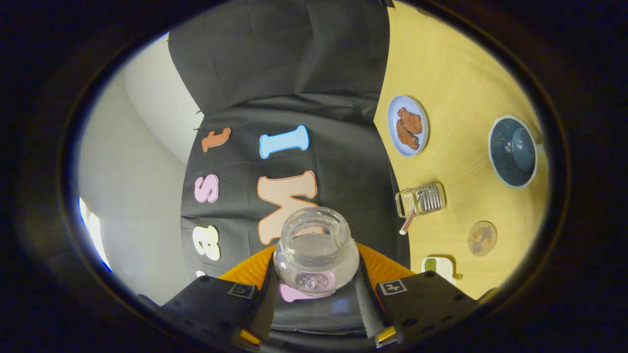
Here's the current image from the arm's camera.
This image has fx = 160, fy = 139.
How far away from the viewer does the spot at pixel (x=266, y=128) sit? Round it. Tell me briefly.

Close to 39 inches.

how far is the spot at pixel (x=403, y=181) from the spot at pixel (x=315, y=227) in real life
Round it. Tell me briefly.

Roughly 21 inches.

Need the camera-distance difference: the spot at pixel (x=359, y=105) minus the spot at pixel (x=285, y=295). Round it. Tell me briefly.

Roughly 15 inches.

is the spot at pixel (x=286, y=292) behind the spot at pixel (x=315, y=227) depth-wise
True or false?

true

camera to the spot at pixel (x=367, y=118) distance pls
Round it. Answer in a sentence.

Its depth is about 35 inches.

What depth does the camera see the spot at pixel (x=403, y=181) at? Round it. Tell me briefly.

Roughly 22 inches.

how far away is the spot at pixel (x=285, y=295) from the spot at pixel (x=266, y=128)
Round it. Answer in a sentence.

I get 44 inches.

Determine the distance from the spot at pixel (x=367, y=118) to the spot at pixel (x=359, y=105). Round it. Tell me briefly.

Around 6 inches.

